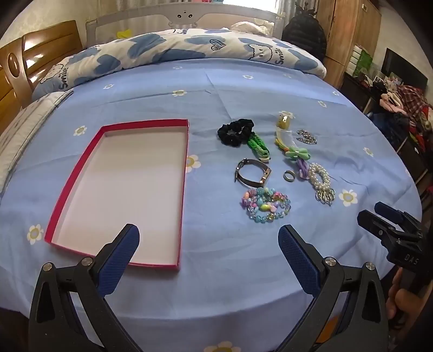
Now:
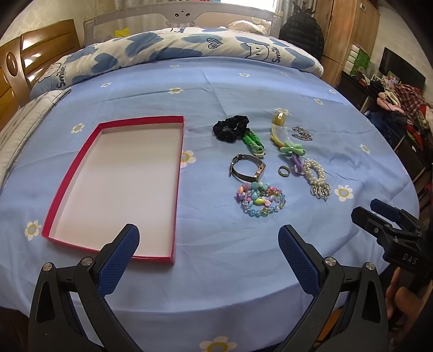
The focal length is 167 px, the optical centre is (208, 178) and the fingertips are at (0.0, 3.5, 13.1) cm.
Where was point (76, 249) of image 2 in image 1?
[79, 255]
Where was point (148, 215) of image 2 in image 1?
[152, 220]
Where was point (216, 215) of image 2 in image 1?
[221, 221]
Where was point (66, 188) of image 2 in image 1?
[69, 192]
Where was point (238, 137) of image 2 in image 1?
[243, 141]
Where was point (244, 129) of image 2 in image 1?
[249, 133]
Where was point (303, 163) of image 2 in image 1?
[308, 167]
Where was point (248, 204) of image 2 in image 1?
[254, 210]
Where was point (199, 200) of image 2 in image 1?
[204, 206]
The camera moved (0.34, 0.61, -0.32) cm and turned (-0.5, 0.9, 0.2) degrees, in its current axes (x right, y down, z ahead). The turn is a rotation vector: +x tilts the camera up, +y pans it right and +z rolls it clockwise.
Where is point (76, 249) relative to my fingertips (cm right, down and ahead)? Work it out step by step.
Same point in image 1: (79, 255)
Lens distortion: too large to triangulate
Estimated depth ≈ 15.6 cm
Right of the camera ≈ -17.6 cm
Down from the camera ≈ 9.5 cm
From the fingertips = (right, down, depth) - fingertips = (-17.6, 9.5, 15.6) - (0.0, 3.5, 13.1) = (-17.6, 6.0, 2.5) cm
Between the fingers? no
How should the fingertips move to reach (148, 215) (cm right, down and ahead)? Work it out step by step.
Same point in image 1: (152, 220)
Lens distortion: small
Corrected for the turn = (152, 220) rotated by (0.5, -0.9, -0.2) degrees = (149, 219)
Shift in y = 219 - 215 = 4 px, too small to triangulate
Estimated depth ≈ 21.7 cm
Right of the camera ≈ -8.3 cm
Down from the camera ≈ 5.1 cm
From the fingertips = (right, down, depth) - fingertips = (-8.3, 5.1, 21.7) - (0.0, 3.5, 13.1) = (-8.3, 1.6, 8.6) cm
Between the fingers? no
